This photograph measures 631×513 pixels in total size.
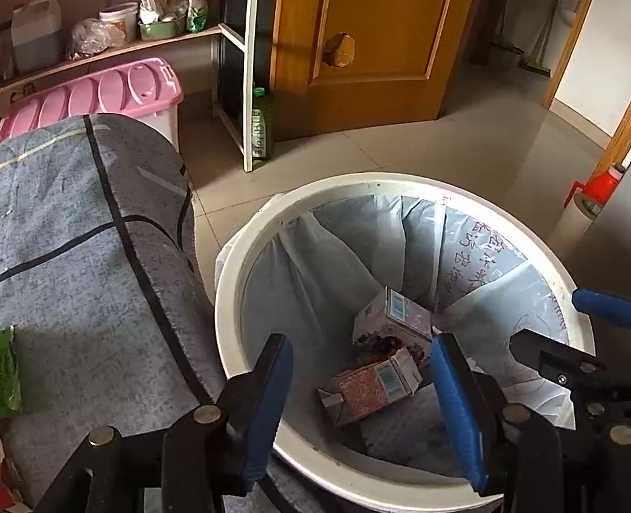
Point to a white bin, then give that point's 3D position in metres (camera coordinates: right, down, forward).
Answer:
(249, 246), at (-0.041, -0.006, 0.227)

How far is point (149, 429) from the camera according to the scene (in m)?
0.146

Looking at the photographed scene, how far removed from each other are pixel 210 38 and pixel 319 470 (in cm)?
131.7

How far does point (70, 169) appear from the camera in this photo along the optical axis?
26.8 centimetres

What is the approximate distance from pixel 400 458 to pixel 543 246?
20.1 cm

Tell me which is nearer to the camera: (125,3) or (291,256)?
(291,256)

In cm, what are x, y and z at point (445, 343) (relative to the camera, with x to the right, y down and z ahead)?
(3.9, 2.7, 10.6)

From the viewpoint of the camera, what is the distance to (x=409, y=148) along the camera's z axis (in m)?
1.320

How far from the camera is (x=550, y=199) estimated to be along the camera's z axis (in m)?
1.231

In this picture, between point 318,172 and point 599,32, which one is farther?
point 599,32

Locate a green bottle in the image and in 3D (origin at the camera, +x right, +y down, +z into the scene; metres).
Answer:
[262,125], at (-0.168, -0.390, 1.067)

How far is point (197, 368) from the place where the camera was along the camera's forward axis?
174mm

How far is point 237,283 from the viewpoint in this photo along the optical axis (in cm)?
20.8

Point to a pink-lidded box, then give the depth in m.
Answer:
[116, 95], 0.782 m

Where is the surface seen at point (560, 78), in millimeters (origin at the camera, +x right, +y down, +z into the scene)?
(1540, -1152, 1798)

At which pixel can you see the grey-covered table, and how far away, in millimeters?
(67, 246), 214 millimeters

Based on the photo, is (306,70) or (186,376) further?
(306,70)

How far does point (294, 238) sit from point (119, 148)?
0.198 m

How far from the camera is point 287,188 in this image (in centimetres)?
110.0

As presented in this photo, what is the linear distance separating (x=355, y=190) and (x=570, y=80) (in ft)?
7.807

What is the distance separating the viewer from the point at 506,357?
265 mm
